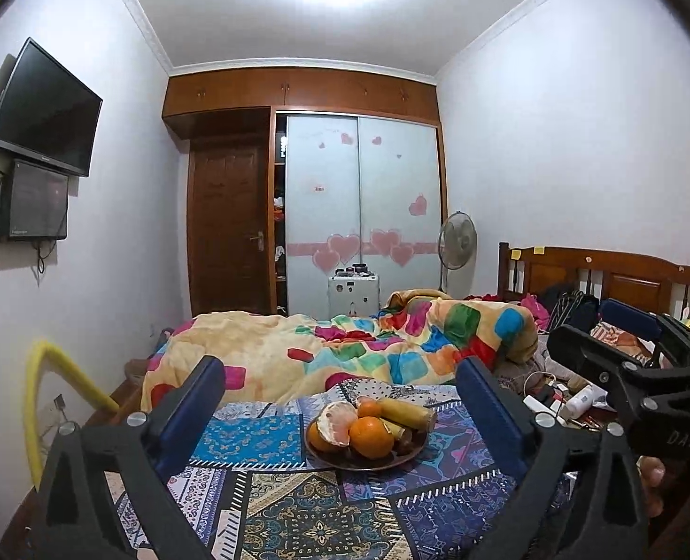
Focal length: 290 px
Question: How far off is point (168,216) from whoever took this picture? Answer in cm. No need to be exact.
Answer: 229 cm

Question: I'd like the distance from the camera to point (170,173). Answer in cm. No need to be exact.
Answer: 226 cm

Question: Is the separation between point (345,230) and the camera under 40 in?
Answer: No

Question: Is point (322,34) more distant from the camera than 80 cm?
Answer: Yes

